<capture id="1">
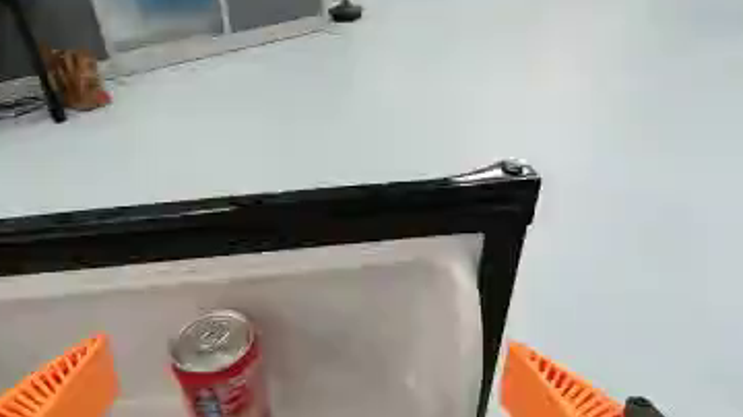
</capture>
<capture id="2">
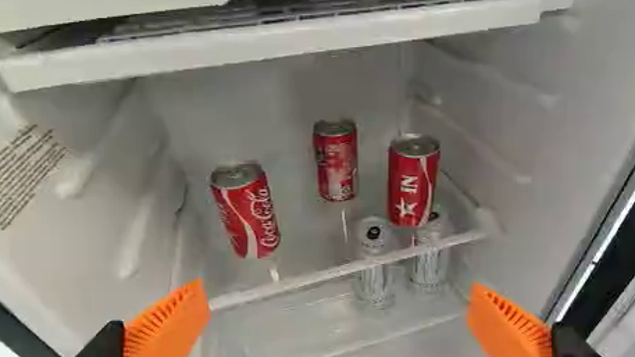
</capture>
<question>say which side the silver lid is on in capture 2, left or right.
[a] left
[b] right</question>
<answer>[b]</answer>
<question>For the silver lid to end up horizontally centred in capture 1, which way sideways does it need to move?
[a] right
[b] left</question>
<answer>[a]</answer>
